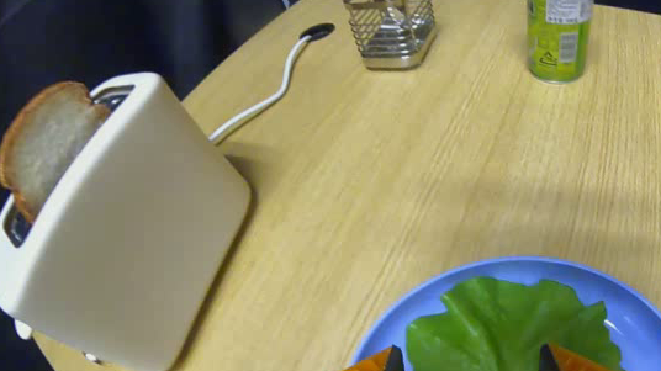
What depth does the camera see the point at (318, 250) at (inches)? 13.2 inches.
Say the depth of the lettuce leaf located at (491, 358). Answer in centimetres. 20.0 centimetres.
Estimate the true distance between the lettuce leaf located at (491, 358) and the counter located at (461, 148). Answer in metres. 0.219 metres.
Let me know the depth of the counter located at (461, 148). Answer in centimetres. 35.1 centimetres.
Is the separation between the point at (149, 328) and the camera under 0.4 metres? Yes.
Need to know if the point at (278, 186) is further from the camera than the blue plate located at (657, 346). Yes.
